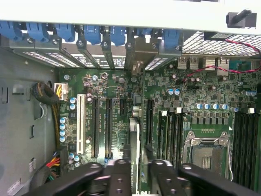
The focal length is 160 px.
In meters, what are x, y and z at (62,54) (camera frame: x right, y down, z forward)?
(-0.063, -0.043, 0.151)

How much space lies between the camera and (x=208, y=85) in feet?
0.824

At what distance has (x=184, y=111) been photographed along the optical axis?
232mm

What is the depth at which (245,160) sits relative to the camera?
258 millimetres

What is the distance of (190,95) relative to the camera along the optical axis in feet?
0.823

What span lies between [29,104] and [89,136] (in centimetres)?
9.6

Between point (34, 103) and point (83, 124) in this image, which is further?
point (83, 124)

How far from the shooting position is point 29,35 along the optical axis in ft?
0.389

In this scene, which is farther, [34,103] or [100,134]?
[100,134]

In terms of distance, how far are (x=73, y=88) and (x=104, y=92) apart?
4.6 cm

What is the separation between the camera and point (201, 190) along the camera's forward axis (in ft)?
0.291

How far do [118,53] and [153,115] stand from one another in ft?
0.385

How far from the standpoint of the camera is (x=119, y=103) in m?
0.245

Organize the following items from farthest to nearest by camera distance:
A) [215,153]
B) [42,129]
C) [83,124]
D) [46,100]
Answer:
[215,153] > [83,124] > [42,129] > [46,100]

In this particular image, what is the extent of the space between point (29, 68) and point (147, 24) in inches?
5.60

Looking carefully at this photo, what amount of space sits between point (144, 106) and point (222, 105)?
121 millimetres

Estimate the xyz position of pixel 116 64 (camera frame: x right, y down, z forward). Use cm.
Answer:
(-1.8, -4.6, 21.3)

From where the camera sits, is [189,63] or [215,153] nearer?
[189,63]

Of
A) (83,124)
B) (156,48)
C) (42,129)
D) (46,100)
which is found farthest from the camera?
(83,124)

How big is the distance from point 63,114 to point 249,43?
0.239 metres

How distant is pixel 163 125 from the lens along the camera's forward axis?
0.785 feet

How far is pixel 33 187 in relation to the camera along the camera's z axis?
0.175 metres

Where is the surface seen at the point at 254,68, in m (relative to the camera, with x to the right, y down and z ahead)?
(0.182, -0.046, 0.233)
